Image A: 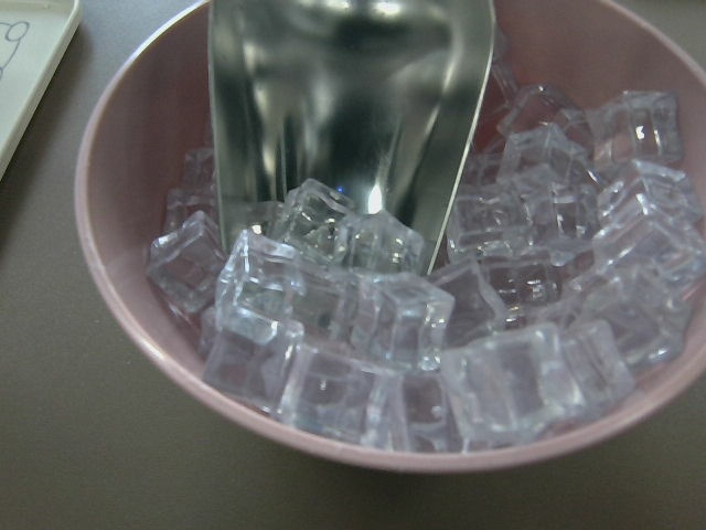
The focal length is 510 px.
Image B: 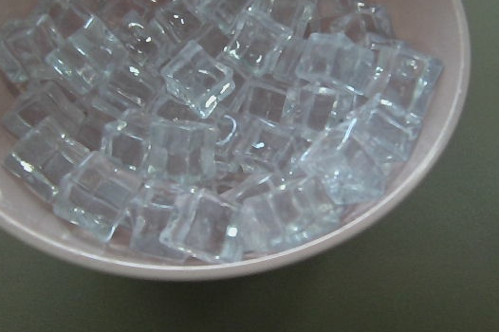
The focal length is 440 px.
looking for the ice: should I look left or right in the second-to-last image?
Left.

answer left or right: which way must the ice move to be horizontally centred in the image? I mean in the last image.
Right.

